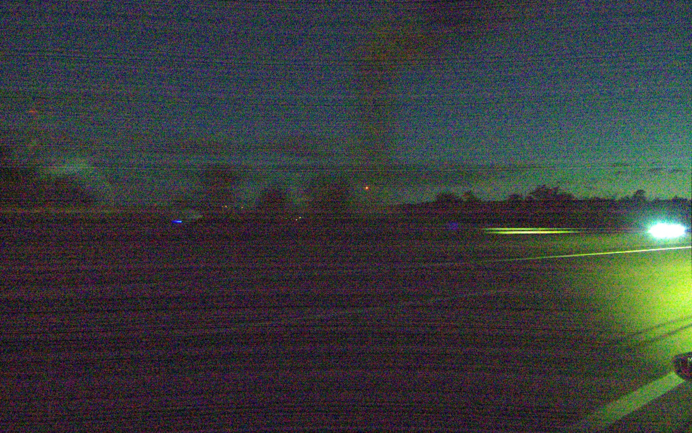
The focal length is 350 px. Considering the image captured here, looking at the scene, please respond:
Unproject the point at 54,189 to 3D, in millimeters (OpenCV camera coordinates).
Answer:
(-22621, -2150, 27255)

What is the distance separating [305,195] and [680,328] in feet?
116

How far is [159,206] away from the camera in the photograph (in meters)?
32.0

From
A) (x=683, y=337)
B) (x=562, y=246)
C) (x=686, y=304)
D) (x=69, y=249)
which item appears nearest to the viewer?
(x=683, y=337)

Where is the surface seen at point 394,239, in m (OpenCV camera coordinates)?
(1.58, 0.68, 12.25)

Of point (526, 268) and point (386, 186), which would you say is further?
point (386, 186)

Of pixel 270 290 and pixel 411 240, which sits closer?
pixel 270 290

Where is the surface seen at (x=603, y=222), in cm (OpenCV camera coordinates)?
(4623, 52, 6429)

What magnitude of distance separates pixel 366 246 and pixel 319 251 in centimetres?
172

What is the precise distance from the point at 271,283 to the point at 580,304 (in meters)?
6.20

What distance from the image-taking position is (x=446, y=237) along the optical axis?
44.4 ft

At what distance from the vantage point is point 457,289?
7724 millimetres

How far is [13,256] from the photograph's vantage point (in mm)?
7273

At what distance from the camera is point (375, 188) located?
13049 mm

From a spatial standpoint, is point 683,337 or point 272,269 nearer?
point 683,337

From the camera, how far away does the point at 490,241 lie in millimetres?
14874

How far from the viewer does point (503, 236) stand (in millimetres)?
15438

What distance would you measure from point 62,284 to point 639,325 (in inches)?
414

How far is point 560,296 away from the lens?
7203 mm

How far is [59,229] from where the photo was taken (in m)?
8.13

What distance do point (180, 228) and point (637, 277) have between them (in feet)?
41.2

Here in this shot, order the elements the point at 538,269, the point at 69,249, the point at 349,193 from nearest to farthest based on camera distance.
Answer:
the point at 69,249 → the point at 538,269 → the point at 349,193

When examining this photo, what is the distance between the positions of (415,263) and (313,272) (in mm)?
3821
